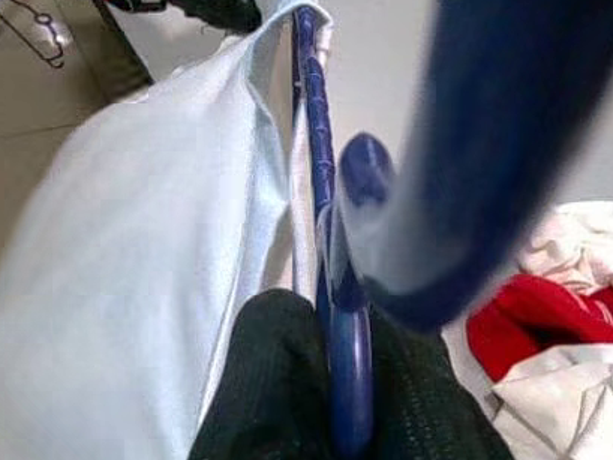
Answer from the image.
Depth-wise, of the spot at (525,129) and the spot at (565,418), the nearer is the spot at (525,129).
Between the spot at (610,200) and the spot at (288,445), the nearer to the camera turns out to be the spot at (288,445).
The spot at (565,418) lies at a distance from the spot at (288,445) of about 292 millimeters.
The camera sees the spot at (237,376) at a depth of 70 millimeters.
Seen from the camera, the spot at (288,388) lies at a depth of 67 millimeters.
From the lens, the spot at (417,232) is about 75 millimeters away.
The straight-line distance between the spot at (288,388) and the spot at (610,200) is 533 millimeters.
